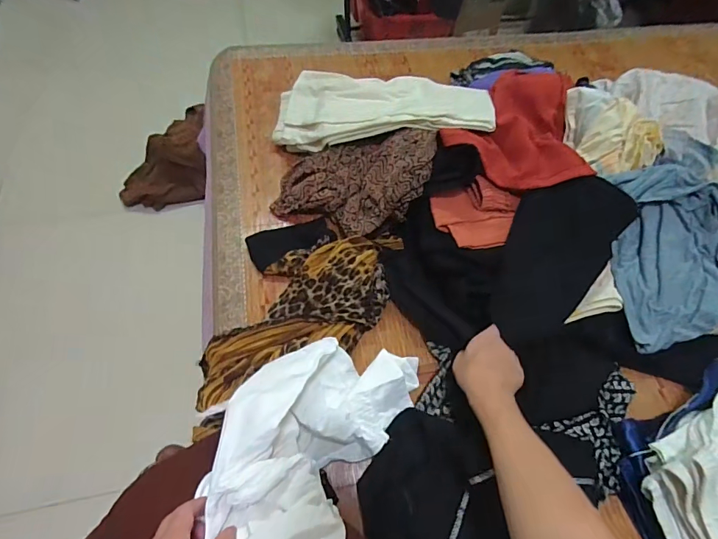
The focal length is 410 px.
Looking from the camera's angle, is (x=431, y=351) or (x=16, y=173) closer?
(x=431, y=351)

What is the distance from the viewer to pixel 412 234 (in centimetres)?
70.7

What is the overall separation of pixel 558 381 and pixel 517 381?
0.382 feet

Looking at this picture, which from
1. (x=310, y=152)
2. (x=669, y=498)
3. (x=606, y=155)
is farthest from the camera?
(x=310, y=152)

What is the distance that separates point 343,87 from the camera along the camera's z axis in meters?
0.832

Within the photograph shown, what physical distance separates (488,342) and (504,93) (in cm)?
45.9

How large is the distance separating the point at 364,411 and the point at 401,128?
473 mm

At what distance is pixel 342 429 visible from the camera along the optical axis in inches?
20.45

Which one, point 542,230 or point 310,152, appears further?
point 310,152

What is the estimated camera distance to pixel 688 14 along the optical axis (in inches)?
59.89

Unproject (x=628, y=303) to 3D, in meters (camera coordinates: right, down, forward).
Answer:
(0.420, 0.053, 0.630)

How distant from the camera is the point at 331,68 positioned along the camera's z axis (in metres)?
0.995

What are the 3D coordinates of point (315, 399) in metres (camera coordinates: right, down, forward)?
(-0.056, 0.166, 0.532)

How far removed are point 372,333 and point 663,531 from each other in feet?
1.453

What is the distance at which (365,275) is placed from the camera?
2.127ft

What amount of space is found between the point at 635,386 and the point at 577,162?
359 mm

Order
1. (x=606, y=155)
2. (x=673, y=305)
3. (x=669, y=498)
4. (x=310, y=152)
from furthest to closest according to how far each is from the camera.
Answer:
(x=310, y=152), (x=606, y=155), (x=673, y=305), (x=669, y=498)

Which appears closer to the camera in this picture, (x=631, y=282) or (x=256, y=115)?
(x=631, y=282)

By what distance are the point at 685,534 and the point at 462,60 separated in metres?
1.026

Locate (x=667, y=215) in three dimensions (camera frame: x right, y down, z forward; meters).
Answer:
(0.489, -0.086, 0.640)

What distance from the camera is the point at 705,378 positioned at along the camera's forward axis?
0.598 m

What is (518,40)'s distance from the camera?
1.140 meters

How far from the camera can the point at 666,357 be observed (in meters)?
0.653
